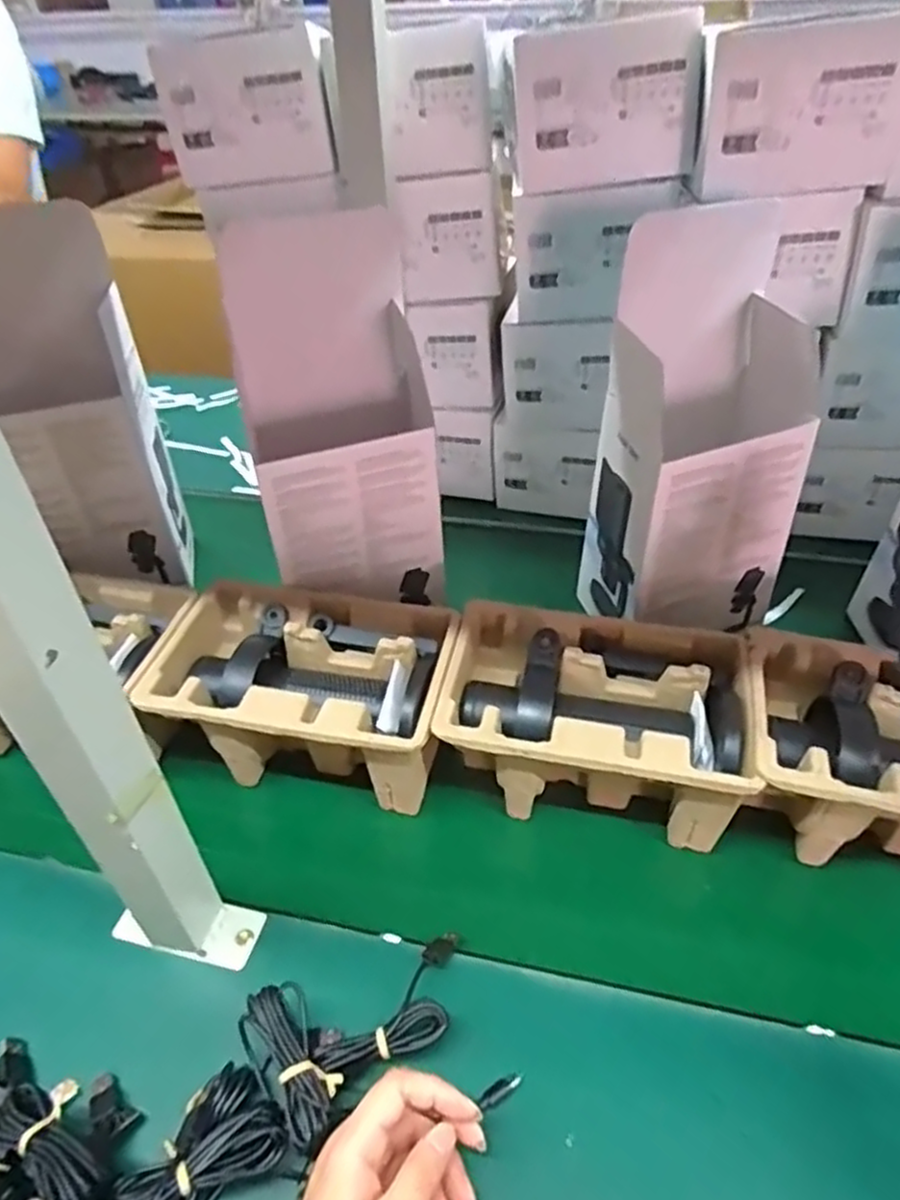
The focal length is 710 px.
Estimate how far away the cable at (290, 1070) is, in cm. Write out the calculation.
Edges: (250, 994), (322, 1140)
Actual size ≈ 9.4 cm
Size in pixels = √((322 - 250)² + (1140 - 994)²) = 163 px
Depth = focal length · actual size / size in pixels = 710 · 9.4 / 163 = 40.9 cm
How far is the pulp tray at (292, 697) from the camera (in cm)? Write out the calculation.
Edges: (128, 688), (438, 741)
Actual size ≈ 25.9 cm
Size in pixels = √((438 - 128)² + (741 - 688)²) = 314 px
Depth = focal length · actual size / size in pixels = 710 · 25.9 / 314 = 58.6 cm
